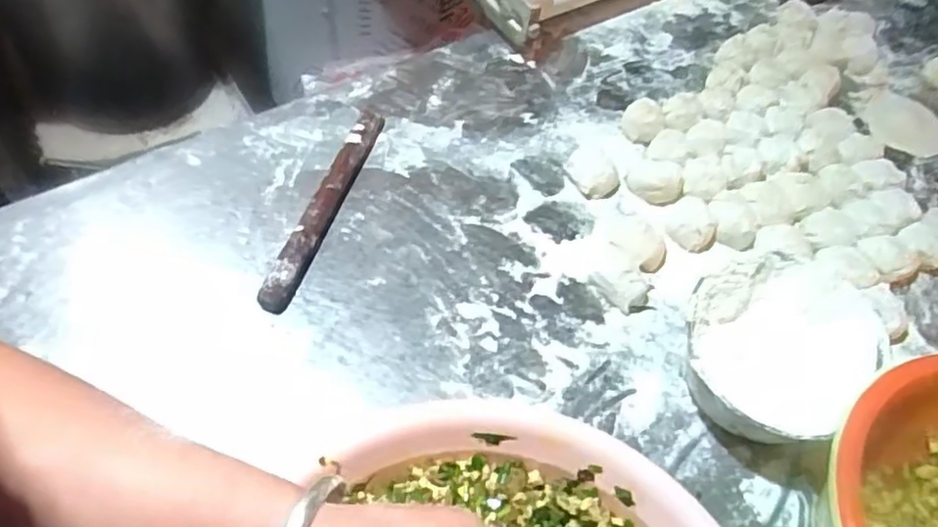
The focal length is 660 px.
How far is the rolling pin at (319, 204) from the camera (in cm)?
66.1
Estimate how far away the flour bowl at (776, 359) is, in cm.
56.3
